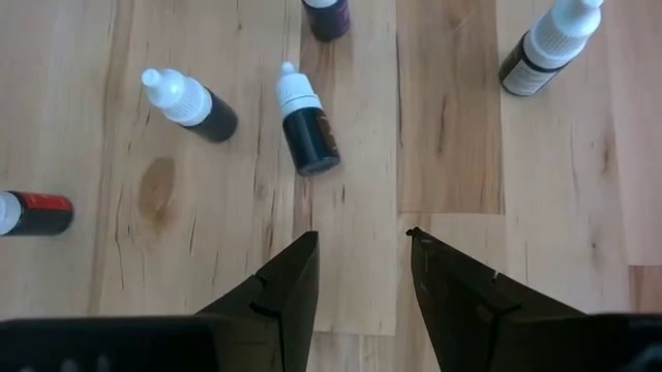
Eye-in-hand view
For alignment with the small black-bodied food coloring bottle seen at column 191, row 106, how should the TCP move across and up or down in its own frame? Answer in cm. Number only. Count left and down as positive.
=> 6.4, -4.0
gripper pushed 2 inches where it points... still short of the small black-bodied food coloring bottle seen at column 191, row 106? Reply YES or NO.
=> NO
